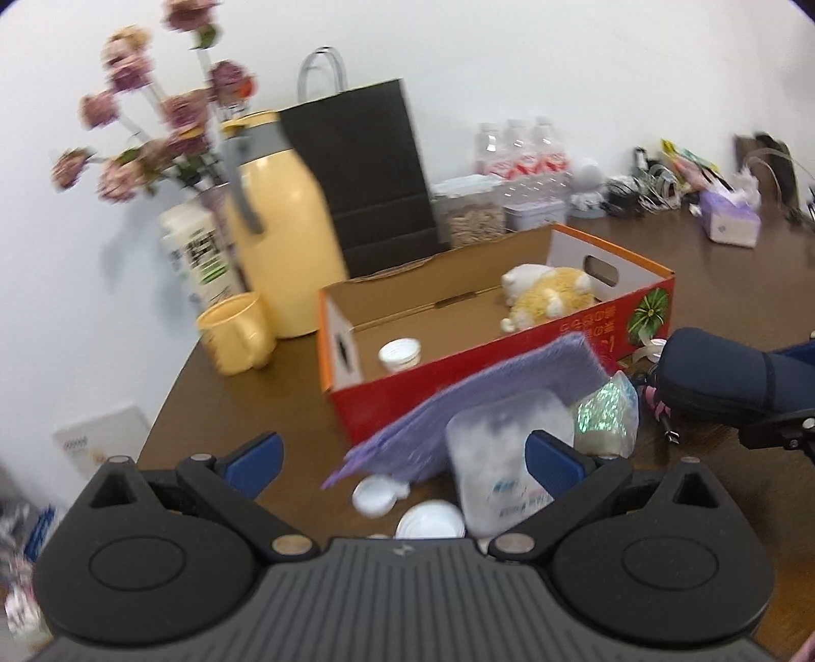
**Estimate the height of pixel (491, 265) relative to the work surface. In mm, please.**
36

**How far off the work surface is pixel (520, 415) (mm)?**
83

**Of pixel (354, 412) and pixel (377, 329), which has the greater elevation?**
pixel (354, 412)

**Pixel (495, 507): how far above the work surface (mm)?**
47

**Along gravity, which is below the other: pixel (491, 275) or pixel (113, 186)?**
pixel (491, 275)

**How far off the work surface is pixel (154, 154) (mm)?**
339

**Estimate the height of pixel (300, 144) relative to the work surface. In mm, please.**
259

